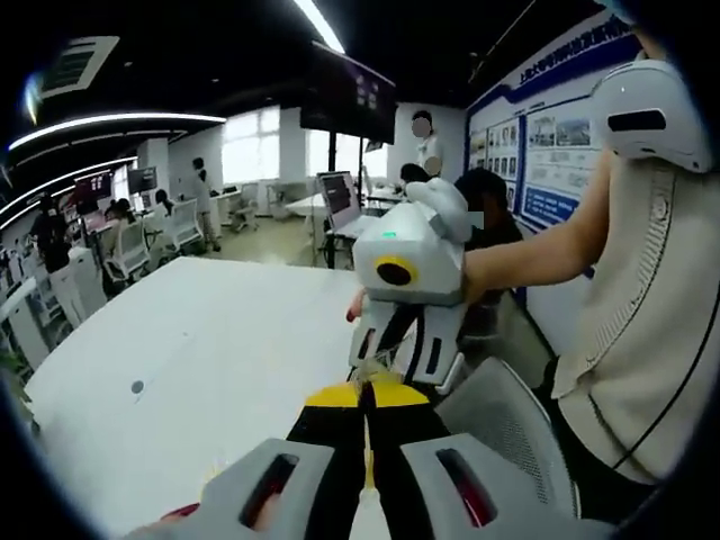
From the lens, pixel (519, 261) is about 23.0 cm away.
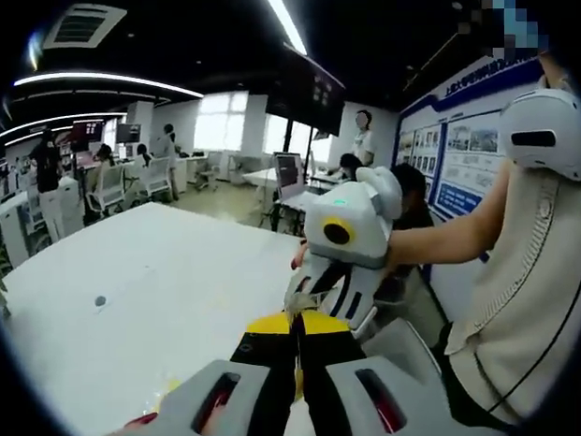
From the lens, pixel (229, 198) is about 395.4 cm away.
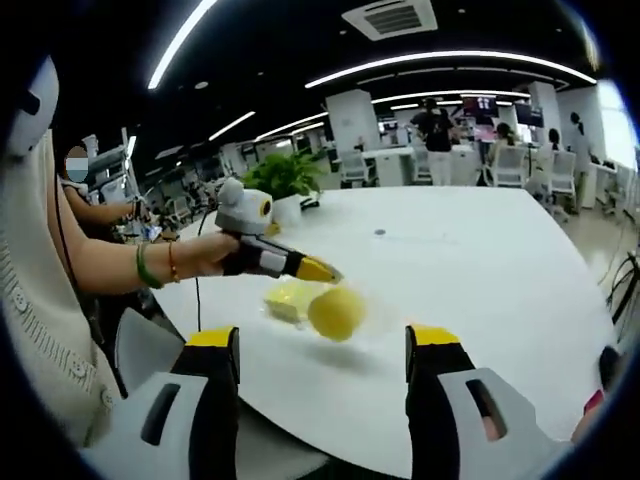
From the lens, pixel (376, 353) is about 29.0 cm away.
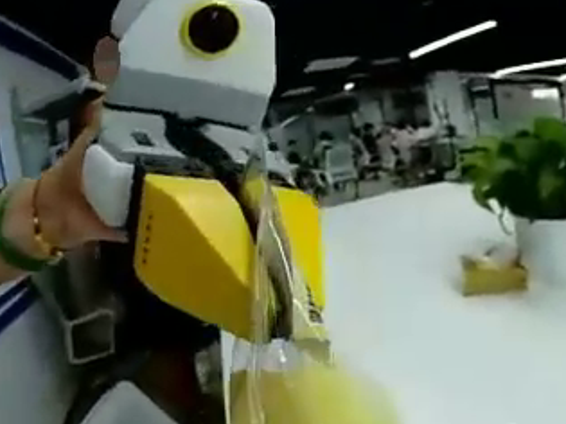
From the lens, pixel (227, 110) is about 17.1 cm away.
